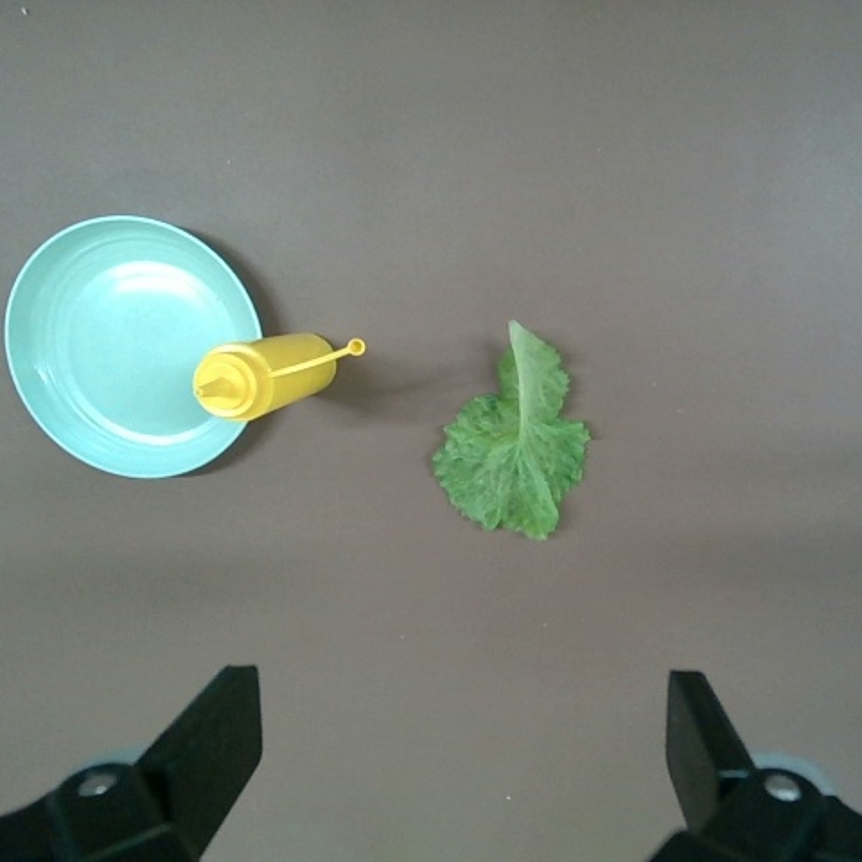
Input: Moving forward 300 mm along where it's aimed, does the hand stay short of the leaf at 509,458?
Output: yes
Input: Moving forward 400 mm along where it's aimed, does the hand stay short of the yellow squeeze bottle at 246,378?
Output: no
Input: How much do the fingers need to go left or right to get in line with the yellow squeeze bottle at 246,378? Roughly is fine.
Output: left 14 cm
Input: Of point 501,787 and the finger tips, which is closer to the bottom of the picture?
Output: point 501,787
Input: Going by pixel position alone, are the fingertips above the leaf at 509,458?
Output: no
